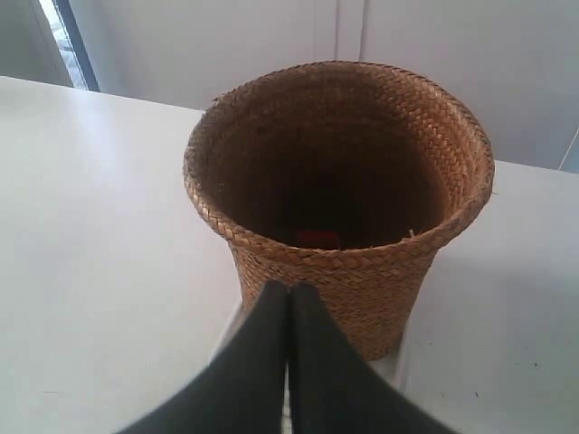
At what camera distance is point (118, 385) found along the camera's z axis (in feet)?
1.54

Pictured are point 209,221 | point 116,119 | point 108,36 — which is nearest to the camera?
point 209,221

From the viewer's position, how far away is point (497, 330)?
485mm

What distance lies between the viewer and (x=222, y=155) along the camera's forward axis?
0.42m

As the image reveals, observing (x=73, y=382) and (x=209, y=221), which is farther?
(x=73, y=382)

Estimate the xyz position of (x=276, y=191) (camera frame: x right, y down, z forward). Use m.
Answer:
(-0.014, -0.008, 0.513)

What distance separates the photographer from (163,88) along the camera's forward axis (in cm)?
133.1

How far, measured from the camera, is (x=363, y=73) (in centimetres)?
44.3

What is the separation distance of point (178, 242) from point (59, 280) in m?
0.15

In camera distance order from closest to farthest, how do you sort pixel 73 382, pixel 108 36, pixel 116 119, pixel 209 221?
pixel 209 221 < pixel 73 382 < pixel 116 119 < pixel 108 36

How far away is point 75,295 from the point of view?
1.838 feet

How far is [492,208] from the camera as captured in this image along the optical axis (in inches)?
24.35

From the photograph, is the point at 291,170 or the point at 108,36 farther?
the point at 108,36

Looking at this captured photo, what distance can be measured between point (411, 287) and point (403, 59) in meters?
0.71

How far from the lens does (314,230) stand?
564 millimetres

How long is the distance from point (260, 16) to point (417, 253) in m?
0.88

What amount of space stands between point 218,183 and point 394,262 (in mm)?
189

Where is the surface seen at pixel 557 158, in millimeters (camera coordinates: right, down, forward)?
(576, -85, 963)

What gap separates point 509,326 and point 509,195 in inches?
8.55

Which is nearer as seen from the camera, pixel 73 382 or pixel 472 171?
pixel 472 171

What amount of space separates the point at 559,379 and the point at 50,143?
835 millimetres

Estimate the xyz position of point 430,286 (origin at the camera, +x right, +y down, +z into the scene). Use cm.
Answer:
(16.9, 10.5, 53.3)

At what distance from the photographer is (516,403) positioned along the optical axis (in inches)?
16.88
